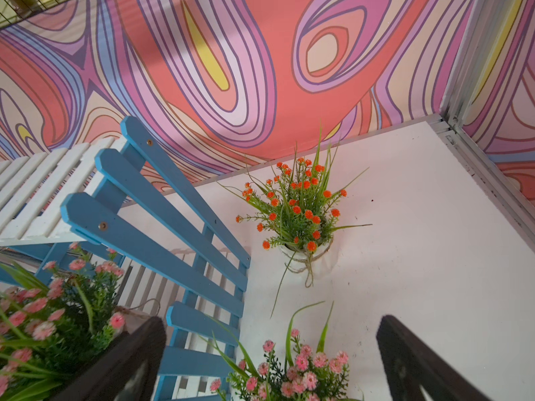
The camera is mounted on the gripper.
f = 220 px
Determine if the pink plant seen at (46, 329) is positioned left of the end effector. yes
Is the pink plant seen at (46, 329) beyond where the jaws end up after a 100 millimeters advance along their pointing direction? no
